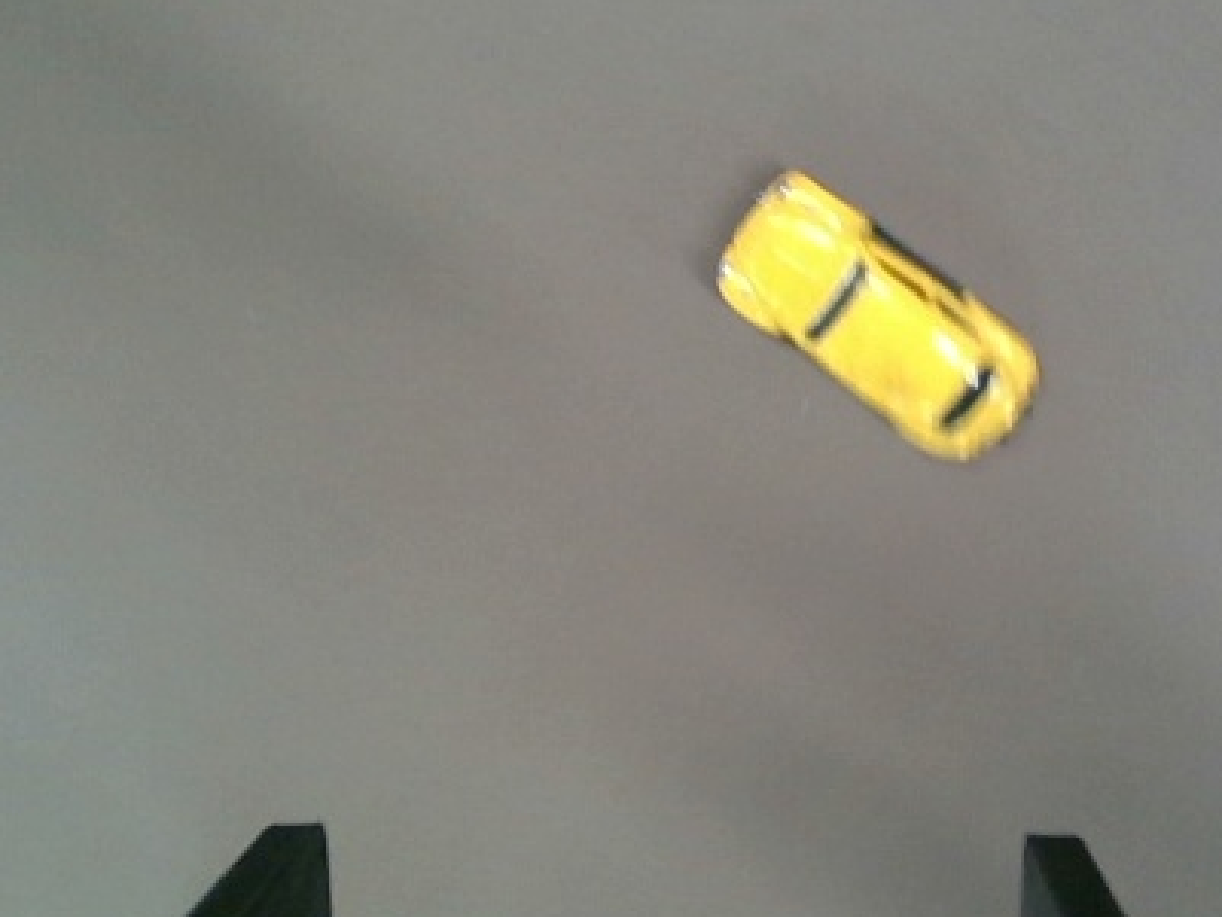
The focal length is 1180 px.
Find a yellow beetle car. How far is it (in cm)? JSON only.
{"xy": [812, 269], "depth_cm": 35.3}
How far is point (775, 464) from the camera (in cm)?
40.1
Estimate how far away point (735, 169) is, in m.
0.377
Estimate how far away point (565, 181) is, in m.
0.385
